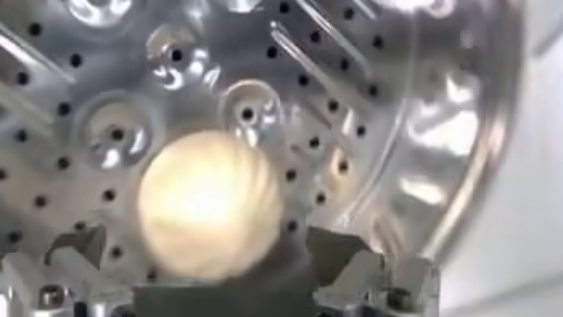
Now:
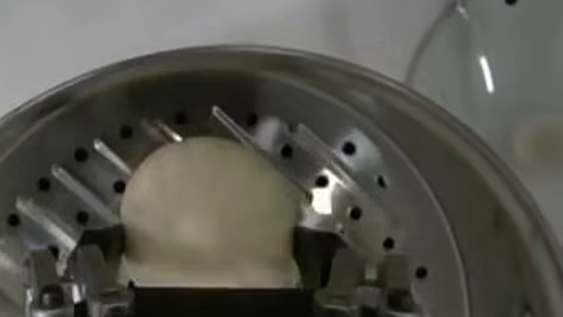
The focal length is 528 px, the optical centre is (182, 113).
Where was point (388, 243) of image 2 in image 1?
out of view
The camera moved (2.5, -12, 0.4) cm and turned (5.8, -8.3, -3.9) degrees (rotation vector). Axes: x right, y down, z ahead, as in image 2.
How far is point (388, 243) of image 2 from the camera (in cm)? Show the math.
Same point in image 1: out of view, so can't triangulate
Estimated depth ≈ 27.7 cm
